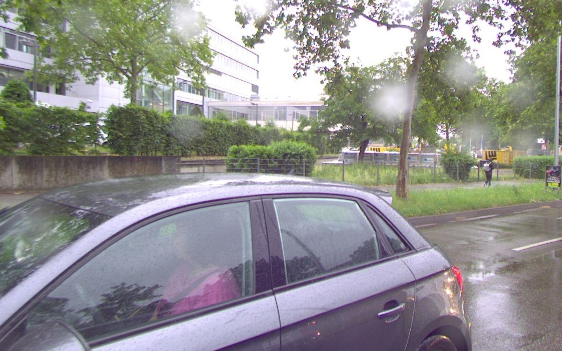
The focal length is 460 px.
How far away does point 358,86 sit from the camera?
3396 cm

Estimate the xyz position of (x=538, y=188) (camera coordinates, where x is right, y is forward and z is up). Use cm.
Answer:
(1023, 1757, -50)

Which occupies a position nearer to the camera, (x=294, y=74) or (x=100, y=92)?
(x=294, y=74)

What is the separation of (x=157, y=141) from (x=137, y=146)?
1.53 meters

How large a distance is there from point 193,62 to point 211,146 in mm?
9978

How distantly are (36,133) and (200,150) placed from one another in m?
8.62

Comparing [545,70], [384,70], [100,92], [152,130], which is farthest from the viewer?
[100,92]

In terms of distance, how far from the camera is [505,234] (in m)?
9.12

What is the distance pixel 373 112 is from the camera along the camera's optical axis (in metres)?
31.8

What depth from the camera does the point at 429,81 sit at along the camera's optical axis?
15741mm

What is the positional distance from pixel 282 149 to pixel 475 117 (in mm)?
36578

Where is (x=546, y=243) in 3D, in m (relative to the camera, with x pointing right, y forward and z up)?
(4.80, 8.03, -1.19)

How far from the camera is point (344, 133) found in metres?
35.5

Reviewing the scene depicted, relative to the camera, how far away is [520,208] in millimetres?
13848

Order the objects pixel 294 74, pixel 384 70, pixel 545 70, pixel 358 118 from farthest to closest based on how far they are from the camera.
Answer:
pixel 384 70 → pixel 358 118 → pixel 545 70 → pixel 294 74

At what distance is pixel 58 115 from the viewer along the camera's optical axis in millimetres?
16476

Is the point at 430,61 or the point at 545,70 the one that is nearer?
the point at 430,61

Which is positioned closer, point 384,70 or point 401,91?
point 401,91

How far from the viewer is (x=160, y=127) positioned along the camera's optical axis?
19818 millimetres

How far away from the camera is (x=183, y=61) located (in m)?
33.7

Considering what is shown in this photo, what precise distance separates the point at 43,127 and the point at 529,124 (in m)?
43.2

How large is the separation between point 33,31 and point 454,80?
13349 millimetres

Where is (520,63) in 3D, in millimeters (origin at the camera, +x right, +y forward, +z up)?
(12534, 23034, 5616)
